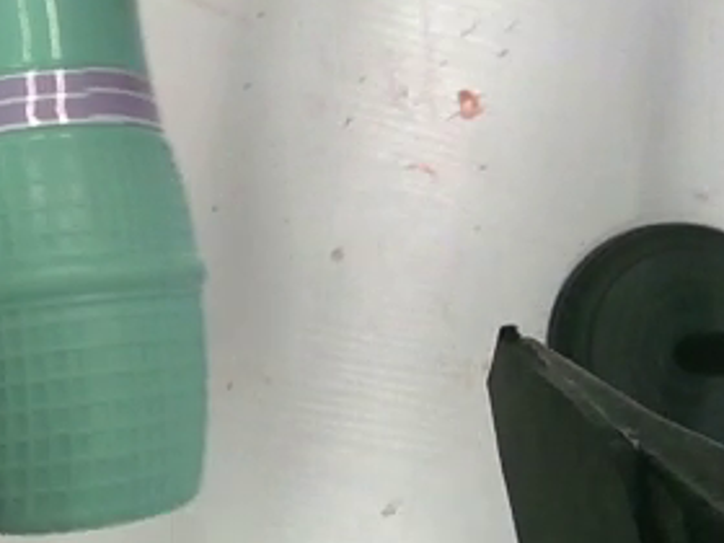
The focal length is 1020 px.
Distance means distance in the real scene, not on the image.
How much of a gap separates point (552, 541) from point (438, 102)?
0.335m

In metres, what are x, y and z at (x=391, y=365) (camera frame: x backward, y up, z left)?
(-0.429, -0.039, -0.012)

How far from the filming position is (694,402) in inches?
16.83

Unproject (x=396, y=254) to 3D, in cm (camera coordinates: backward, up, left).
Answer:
(-43.4, 0.7, -1.4)

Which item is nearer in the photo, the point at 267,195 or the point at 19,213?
the point at 19,213

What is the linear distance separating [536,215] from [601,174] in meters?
0.034

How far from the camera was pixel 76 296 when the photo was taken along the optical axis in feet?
0.467

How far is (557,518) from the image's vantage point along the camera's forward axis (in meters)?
0.122

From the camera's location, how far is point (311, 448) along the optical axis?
42.2 cm

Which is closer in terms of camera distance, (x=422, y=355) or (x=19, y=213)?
(x=19, y=213)

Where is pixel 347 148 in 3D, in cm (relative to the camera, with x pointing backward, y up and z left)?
(-43.5, 5.3, 0.7)

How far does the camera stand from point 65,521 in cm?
14.4

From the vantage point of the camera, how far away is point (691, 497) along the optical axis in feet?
0.295

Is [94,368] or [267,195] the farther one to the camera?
[267,195]

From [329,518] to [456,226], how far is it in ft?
0.435

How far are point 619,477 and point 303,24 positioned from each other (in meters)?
0.363

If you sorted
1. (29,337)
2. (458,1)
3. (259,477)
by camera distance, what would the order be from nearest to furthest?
1. (29,337)
2. (259,477)
3. (458,1)

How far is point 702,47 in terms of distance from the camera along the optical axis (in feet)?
1.502

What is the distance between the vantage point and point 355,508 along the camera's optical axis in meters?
0.423

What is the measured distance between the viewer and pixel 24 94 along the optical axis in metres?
0.148

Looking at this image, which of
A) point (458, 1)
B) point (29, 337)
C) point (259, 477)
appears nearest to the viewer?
point (29, 337)

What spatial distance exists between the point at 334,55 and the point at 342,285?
10.0 centimetres

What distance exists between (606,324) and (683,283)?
0.037 metres
